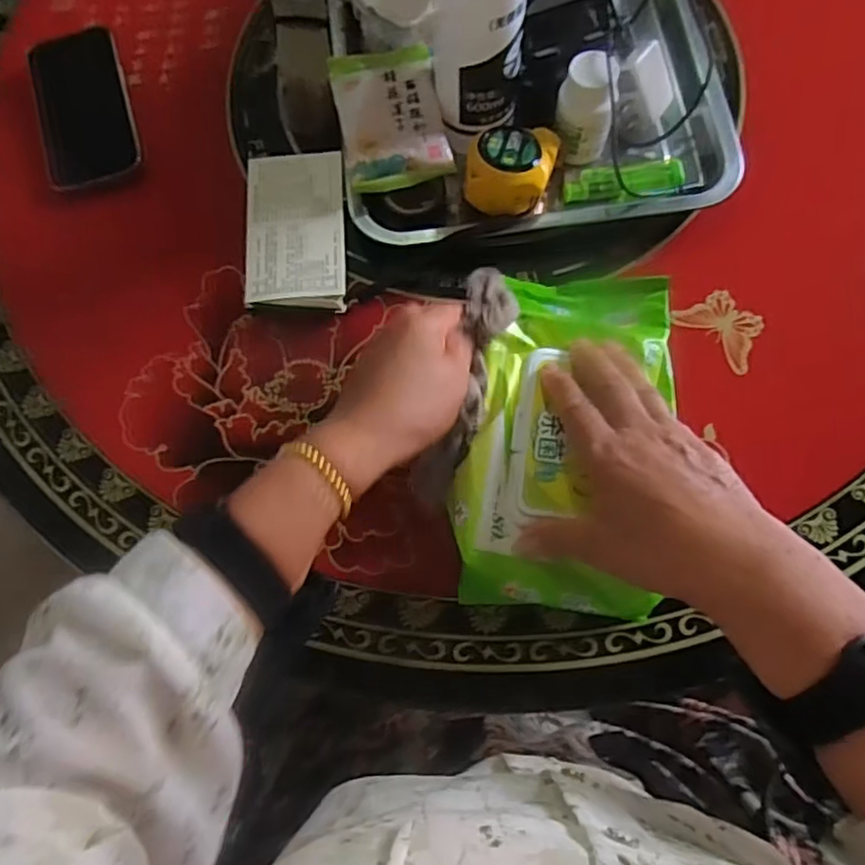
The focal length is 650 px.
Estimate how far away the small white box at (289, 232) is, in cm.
46.7
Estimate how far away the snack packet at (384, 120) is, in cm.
46.9
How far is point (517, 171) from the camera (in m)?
0.438
